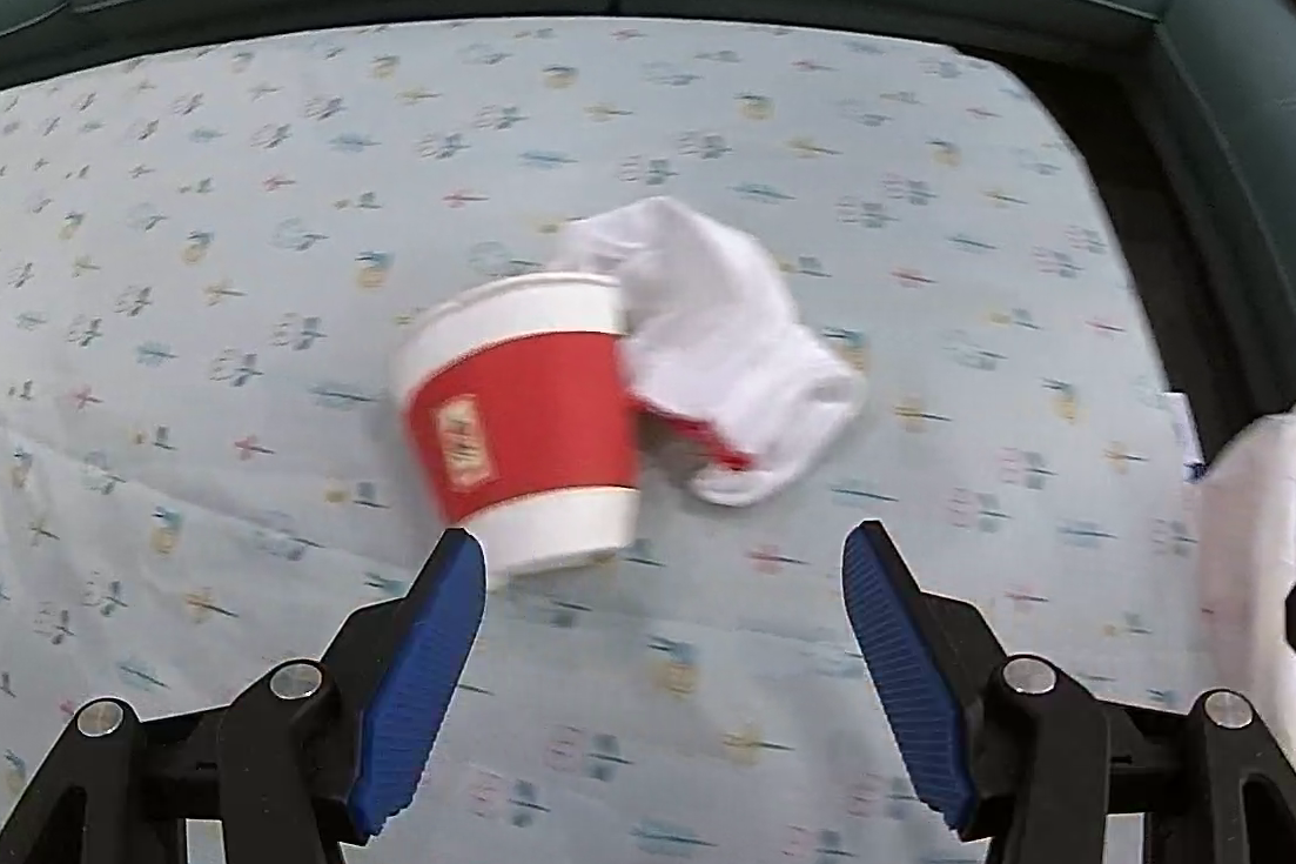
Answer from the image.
What gripper opening do I need for the red-and-white paper cup at (510, 380)? Round it. 3 inches
How far is the flower-print cover at (59, 433) away from the red-and-white paper cup at (510, 380)? Round it. 9 inches
what is distance of the flower-print cover at (59, 433) to the camera
Round it. 9 inches
I'd like the distance from the camera to the red-and-white paper cup at (510, 380). Round it. 8 inches
